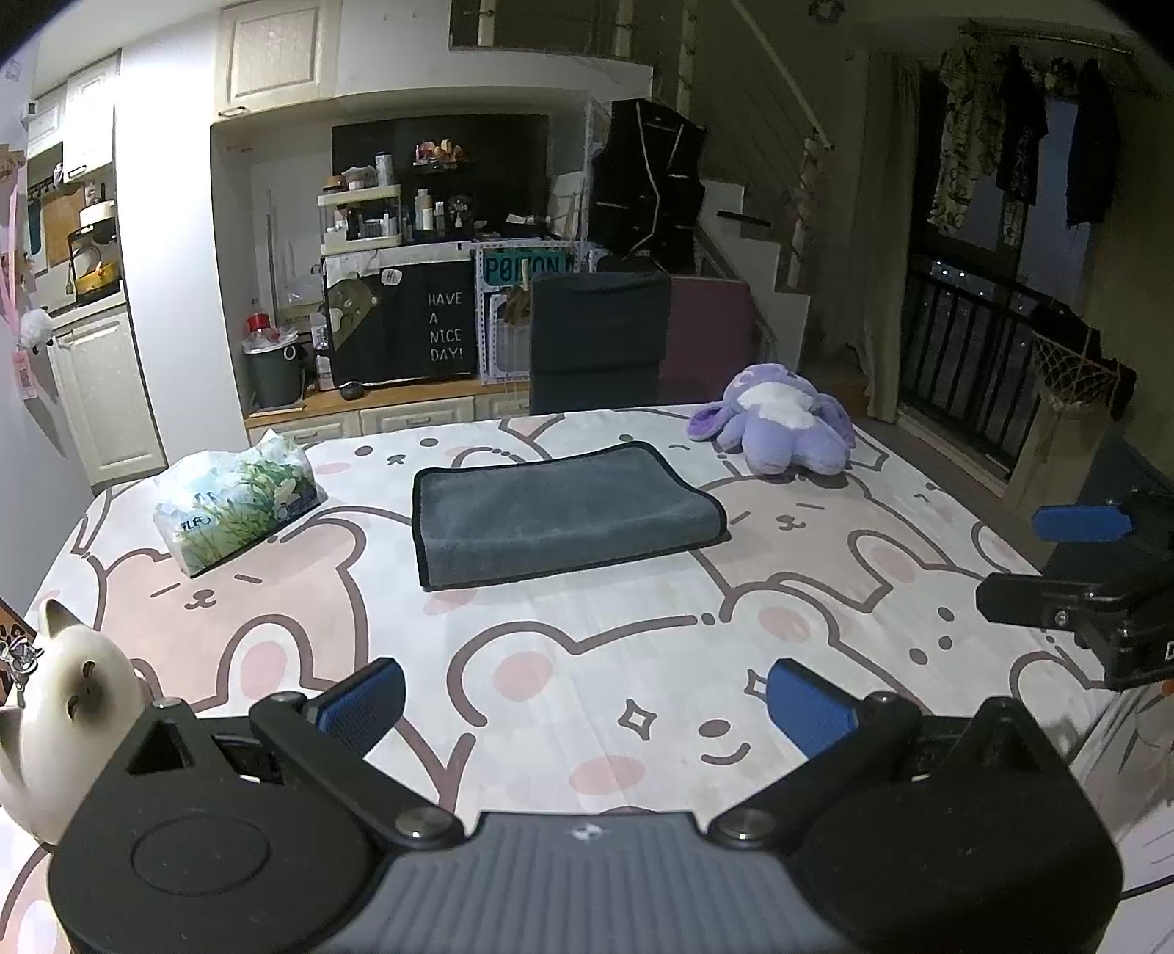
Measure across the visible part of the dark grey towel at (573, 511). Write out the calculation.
Actual span ~ 30.5 cm
Endpoints: (412, 533), (707, 493)
Apparent span = sqrt((707 - 412)**2 + (533 - 493)**2) = 298 px
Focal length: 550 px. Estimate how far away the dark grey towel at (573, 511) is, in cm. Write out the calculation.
Distance from the camera = focal length * actual span / apparent span = 550 * 30.5 / 298 = 56.3 cm
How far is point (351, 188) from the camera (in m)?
1.686
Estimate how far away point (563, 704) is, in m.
0.383
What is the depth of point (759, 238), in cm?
215.8
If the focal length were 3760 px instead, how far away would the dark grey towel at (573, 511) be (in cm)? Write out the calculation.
Distance from the camera = focal length * actual span / apparent span = 3760 * 30.5 / 298 = 384.8 cm
